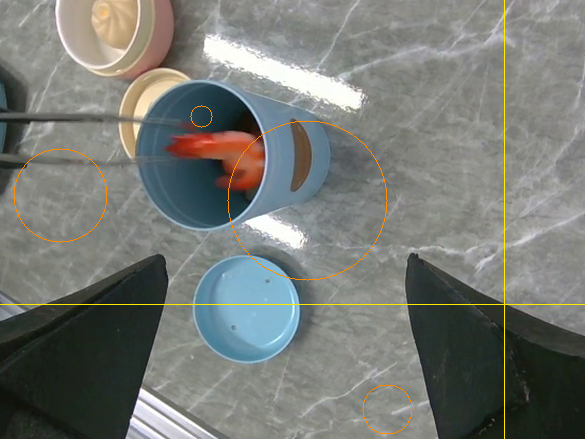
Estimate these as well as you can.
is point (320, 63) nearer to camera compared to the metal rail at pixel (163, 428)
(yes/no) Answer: yes
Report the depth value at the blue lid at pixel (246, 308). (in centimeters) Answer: 45.7 cm
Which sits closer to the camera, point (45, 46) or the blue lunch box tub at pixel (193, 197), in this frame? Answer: the blue lunch box tub at pixel (193, 197)
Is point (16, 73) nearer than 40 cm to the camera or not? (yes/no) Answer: no
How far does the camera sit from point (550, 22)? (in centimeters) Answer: 33.5 cm
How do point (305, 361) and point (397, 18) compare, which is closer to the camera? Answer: point (397, 18)
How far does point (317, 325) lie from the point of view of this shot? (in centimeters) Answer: 44.7 cm
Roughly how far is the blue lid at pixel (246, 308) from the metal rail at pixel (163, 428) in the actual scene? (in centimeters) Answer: 22.5 cm
